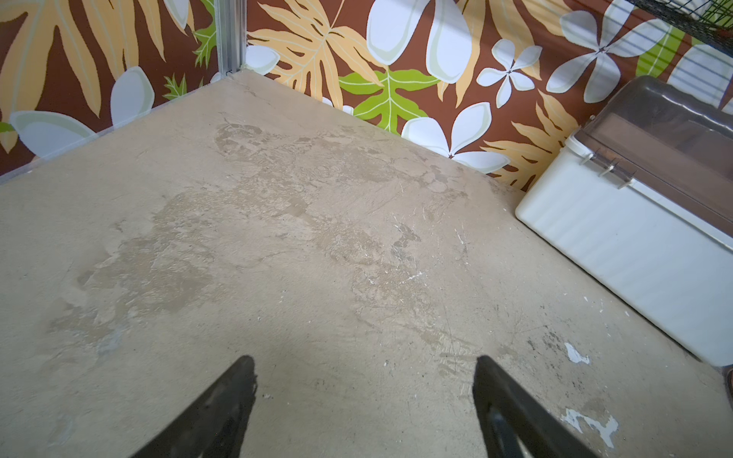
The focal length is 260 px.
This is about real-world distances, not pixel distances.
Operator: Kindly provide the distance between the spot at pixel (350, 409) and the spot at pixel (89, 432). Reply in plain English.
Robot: A straight line from the spot at pixel (350, 409) to the spot at pixel (89, 432) would be 14.9 centimetres long.
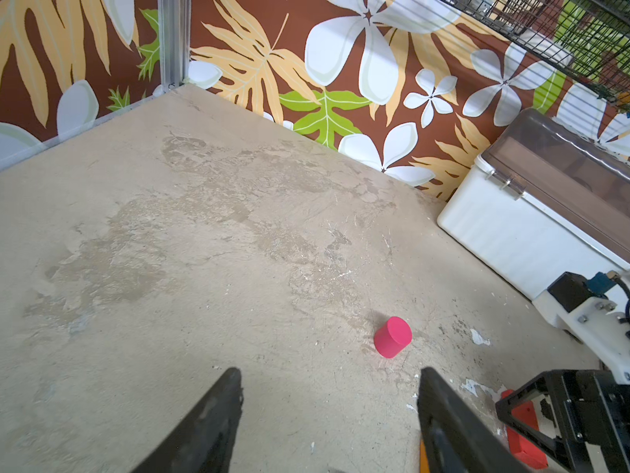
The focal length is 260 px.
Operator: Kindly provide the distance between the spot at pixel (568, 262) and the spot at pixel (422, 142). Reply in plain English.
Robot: A straight line from the spot at pixel (568, 262) to the spot at pixel (422, 142) would be 32.5 centimetres long.
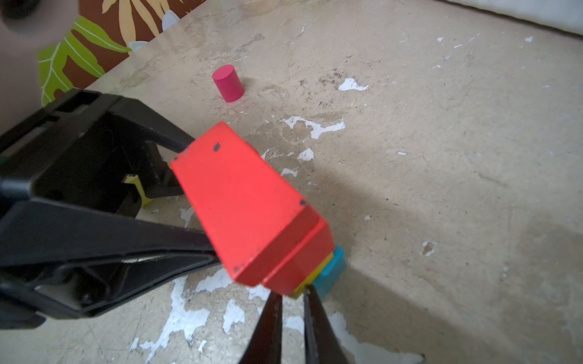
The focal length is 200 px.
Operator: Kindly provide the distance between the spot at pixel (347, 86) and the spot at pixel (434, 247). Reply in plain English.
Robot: A straight line from the spot at pixel (347, 86) to the spot at pixel (434, 247) would be 16.9 centimetres long.
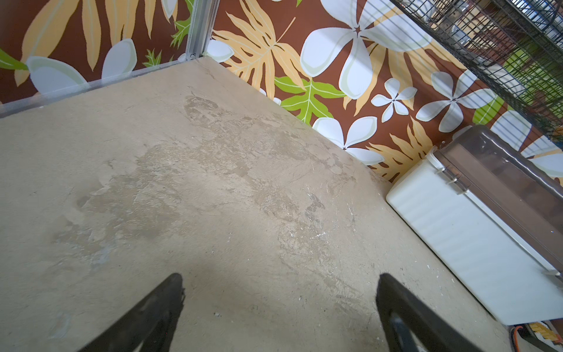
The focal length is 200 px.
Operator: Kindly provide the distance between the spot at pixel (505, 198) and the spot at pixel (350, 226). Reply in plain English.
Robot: A straight line from the spot at pixel (505, 198) to the spot at pixel (350, 226) would be 27.8 centimetres long.
